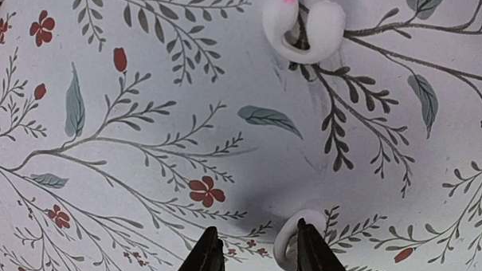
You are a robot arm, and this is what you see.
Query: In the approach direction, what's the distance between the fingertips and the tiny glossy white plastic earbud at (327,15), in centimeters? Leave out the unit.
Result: 2.1
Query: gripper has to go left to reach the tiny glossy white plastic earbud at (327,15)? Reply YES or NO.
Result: NO
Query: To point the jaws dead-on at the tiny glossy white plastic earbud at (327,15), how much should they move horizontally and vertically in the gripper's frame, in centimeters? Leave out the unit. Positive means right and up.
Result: 2.1, 7.6
